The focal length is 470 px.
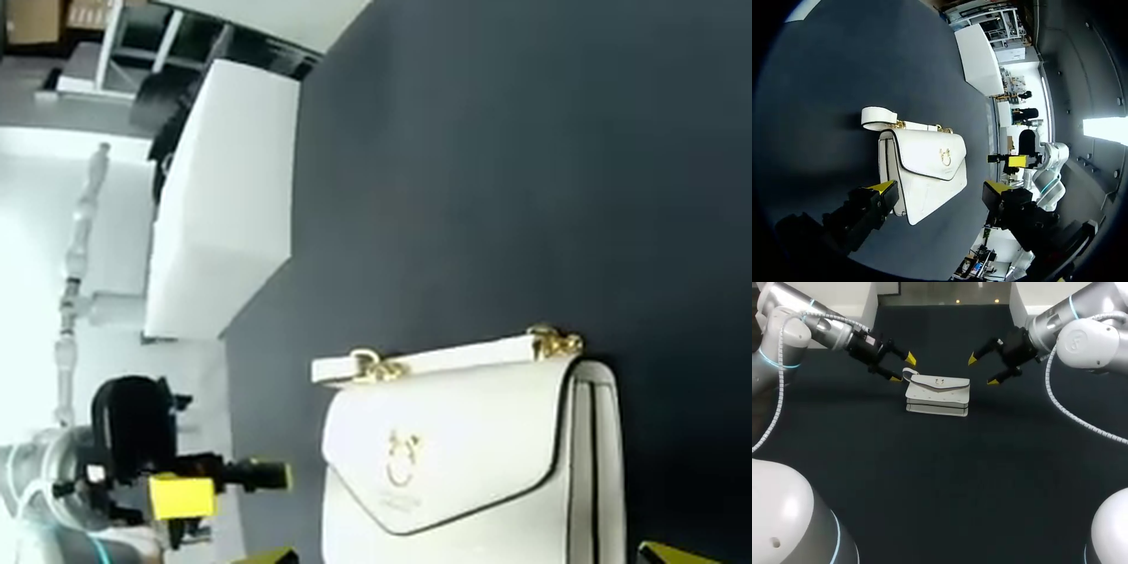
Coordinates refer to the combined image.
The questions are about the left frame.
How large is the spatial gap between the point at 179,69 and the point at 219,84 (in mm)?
2670

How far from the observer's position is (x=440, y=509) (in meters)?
0.198

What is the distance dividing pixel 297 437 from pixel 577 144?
401 mm

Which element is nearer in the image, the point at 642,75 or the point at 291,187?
the point at 642,75

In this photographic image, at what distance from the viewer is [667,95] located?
0.650 ft

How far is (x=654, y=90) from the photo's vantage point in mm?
205

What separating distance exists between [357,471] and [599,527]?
0.490 feet

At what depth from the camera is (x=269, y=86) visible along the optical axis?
0.646 meters

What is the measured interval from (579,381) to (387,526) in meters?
0.130

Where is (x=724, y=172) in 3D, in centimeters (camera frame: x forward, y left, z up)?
(16.8, -15.4, 6.1)

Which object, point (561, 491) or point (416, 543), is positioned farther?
point (416, 543)

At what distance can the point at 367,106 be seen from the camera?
0.472 meters

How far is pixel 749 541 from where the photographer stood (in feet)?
0.401

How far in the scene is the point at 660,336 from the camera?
182 mm

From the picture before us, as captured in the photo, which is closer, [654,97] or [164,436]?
[654,97]

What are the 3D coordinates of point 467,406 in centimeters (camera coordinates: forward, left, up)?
(20.4, -4.1, -5.7)

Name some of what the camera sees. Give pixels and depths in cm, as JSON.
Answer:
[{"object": "bag", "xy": [474, 496], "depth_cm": 18.4}]

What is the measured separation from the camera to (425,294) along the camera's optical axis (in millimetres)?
334
